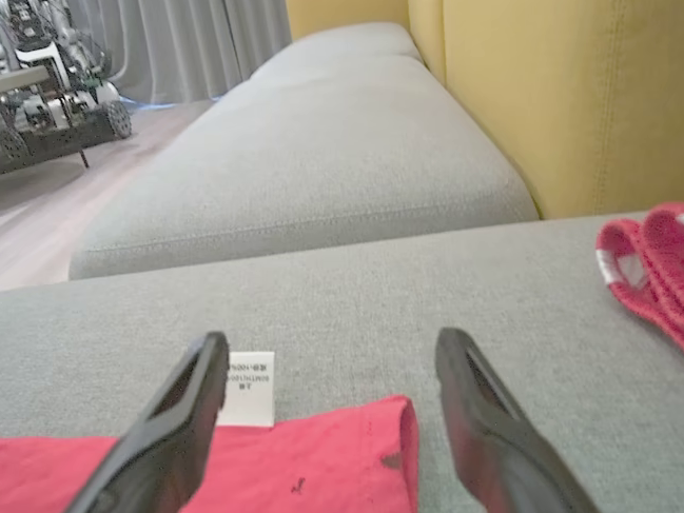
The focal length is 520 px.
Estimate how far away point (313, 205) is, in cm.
56.9
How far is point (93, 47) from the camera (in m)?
3.13
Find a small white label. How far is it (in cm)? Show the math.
Pixel: (250, 389)
Opposite edges: (245, 425), (246, 352)
Span in pixels = √((246 - 245)² + (425 - 352)²) = 73 px
True span ≈ 3.1 cm
Depth = focal length · true span / span in pixels = 520 · 3.1 / 73 = 22.1 cm
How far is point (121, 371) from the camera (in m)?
0.28
